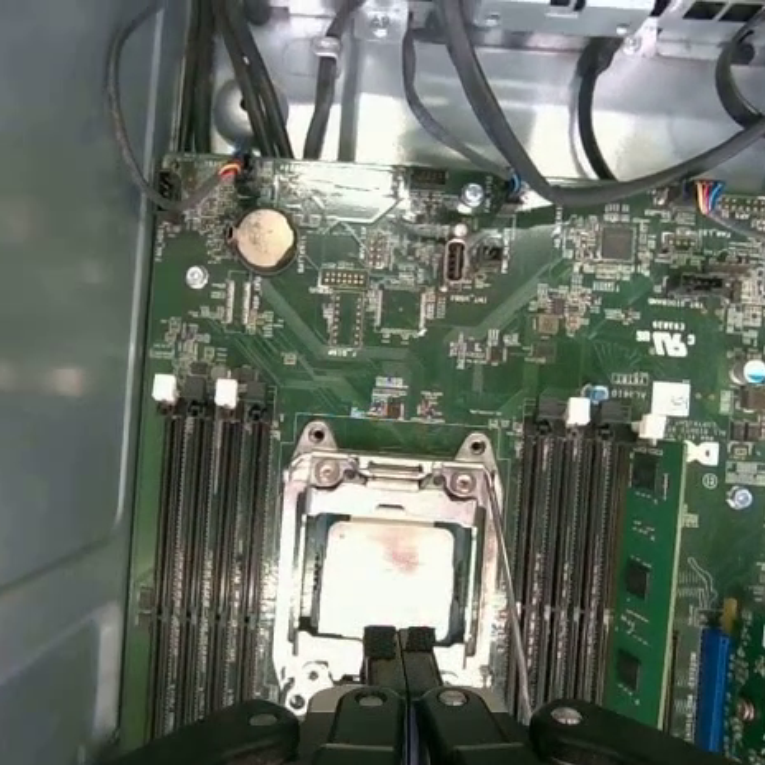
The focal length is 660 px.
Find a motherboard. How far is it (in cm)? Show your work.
Location: (419, 375)
Endpoints: (506, 696), (534, 203)
Size in the image = √((534 − 506)² + (696 − 203)²) = 494 px
Real size ≈ 17.2 cm
Depth = focal length × real size / size in the image = 660 × 17.2 / 494 = 23.0 cm
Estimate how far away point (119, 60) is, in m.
0.196
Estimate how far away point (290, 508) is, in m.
0.226
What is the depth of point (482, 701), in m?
0.113
